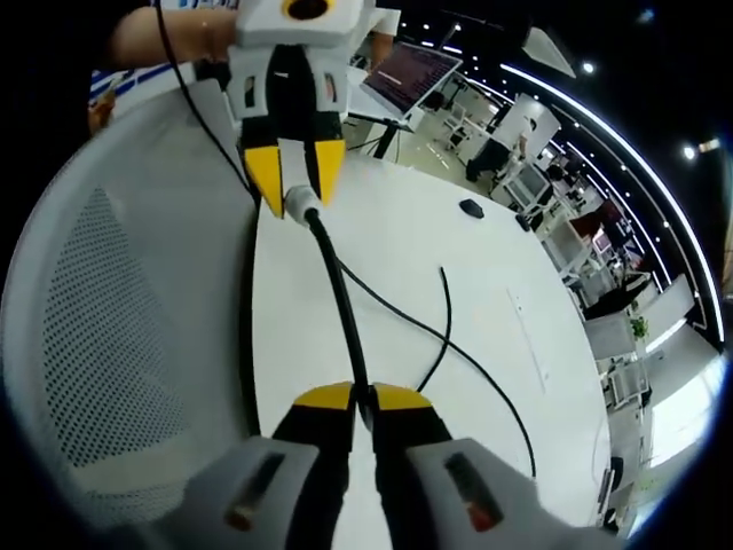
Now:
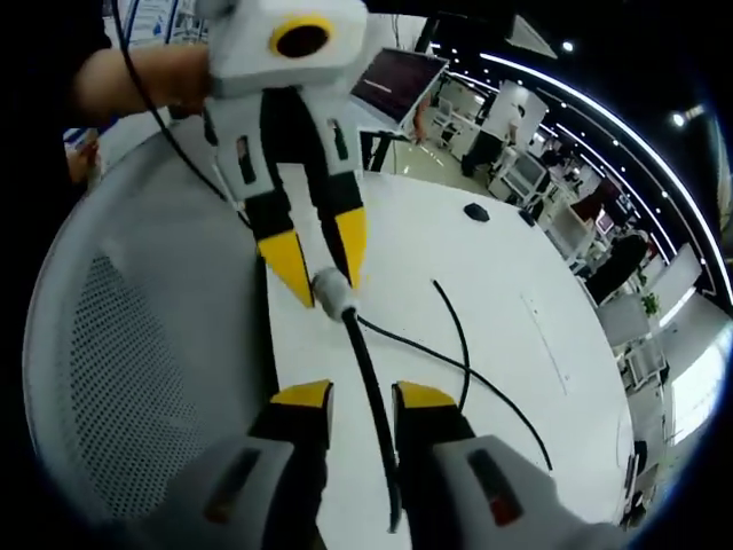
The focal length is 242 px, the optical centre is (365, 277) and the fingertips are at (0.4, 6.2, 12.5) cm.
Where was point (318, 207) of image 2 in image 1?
[305, 141]
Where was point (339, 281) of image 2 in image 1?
[308, 190]
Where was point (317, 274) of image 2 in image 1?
[291, 188]
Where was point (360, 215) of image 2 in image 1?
[338, 146]
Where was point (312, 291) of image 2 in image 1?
[283, 203]
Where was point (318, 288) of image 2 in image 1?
[289, 198]
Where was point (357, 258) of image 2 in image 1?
[329, 178]
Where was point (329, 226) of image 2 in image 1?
[310, 153]
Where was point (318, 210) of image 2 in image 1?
[305, 143]
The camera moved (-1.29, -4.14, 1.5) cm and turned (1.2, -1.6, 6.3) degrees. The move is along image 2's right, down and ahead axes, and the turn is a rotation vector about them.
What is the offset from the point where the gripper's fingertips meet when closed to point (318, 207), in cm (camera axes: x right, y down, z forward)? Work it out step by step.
Match in image 1: (305, 141)
Lens distortion: too large to triangulate
Depth ~ 13.8 cm
Right of the camera ~ -2.8 cm
Down from the camera ~ -4.2 cm
From the fingertips = (right, down, depth) - fingertips = (-2.8, -4.2, 13.8) - (0.4, 6.2, 12.5) = (-3.2, -10.4, 1.3) cm
If I closed now, would that point be between the fingertips? no
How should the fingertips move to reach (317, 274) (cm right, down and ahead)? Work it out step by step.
Match in image 1: (291, 188)
Lens distortion: small
Corrected for the turn = (291, 188) rotated by (-1.2, 1.6, -6.3) degrees = (290, 203)
Parallax in y = 203 - 274 = -71 px
Pixels from centre = 203 - 277 = -74 px
Depth = (focal length * move down - pixels from centre * move ahead) / parallax = (242 * (-4.14) - (-74) * 1.5) / (-71) = (-1001.88 - (-111)) / (-71) = -890.88 / (-71) = 12.5 cm
Right of the camera = (x - centre x) * depth / focal length = (317 - 365) * 12.5 / 242 = -2.5 cm
Down from the camera = (y - centre y) * depth / focal length = (274 - 277) * 12.5 / 242 = -0.2 cm
From the fingertips = (right, down, depth) - fingertips = (-2.5, -0.2, 12.5) - (0.4, 6.2, 12.5) = (-2.9, -6.4, 0.0) cm
If I closed now, would that point be between the fingertips? no
